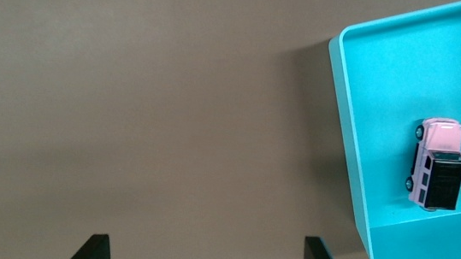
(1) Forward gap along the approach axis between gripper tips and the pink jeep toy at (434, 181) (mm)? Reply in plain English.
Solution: Depth-wise, along the approach, the pink jeep toy at (434, 181) lies in front of the fingers by 267 millimeters.
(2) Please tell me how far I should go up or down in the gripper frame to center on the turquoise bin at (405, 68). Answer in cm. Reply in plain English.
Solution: The gripper's vertical error to the turquoise bin at (405, 68), expressed in its own frame, is 10.2 centimeters up.
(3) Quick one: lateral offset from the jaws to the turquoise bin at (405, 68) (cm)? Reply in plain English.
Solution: The arm's lateral step to align the jaws with the turquoise bin at (405, 68) is 26.6 centimeters right.
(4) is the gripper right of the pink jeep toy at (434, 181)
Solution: no
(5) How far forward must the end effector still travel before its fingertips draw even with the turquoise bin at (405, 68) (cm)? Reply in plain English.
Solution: The remaining forward travel before the fingers are even with the turquoise bin at (405, 68) is 32.5 centimeters.
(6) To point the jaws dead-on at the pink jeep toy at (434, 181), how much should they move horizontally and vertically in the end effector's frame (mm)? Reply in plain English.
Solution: To line the gripper up with the pink jeep toy at (434, 181) in its own frame, it should move 282 millimeters right and 49 millimeters down.
